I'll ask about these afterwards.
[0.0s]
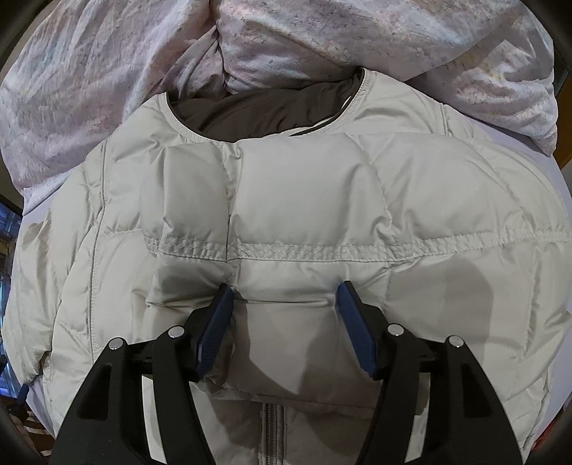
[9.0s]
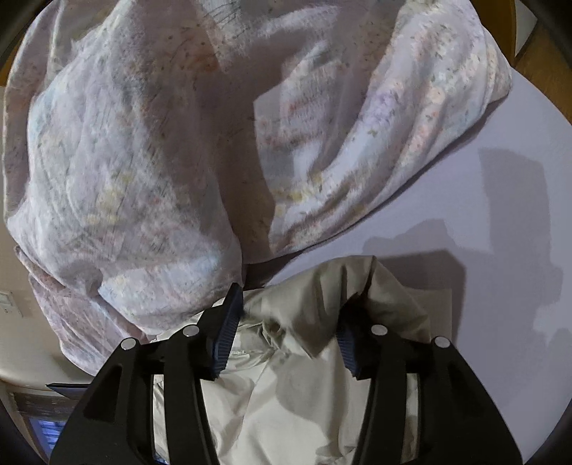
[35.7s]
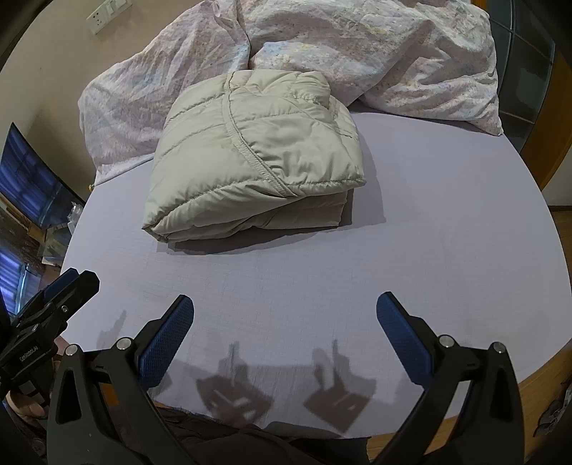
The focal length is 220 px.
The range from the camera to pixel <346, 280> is 9.2 inches.
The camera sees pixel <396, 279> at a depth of 8.7 inches.
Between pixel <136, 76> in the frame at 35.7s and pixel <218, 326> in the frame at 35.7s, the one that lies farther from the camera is pixel <136, 76> in the frame at 35.7s.
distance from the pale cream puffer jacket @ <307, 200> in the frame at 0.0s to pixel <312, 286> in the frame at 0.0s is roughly 1.7 inches
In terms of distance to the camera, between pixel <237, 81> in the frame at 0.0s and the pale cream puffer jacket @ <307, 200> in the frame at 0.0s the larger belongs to pixel <237, 81> in the frame at 0.0s.
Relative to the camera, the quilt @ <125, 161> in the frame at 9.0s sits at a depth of 3.3 inches.
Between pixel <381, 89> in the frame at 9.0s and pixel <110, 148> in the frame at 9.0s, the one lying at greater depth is pixel <381, 89> in the frame at 9.0s.
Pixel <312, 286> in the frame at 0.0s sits 4.3 inches from the camera.
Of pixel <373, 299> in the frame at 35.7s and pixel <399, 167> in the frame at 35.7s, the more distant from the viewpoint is pixel <399, 167> in the frame at 35.7s.
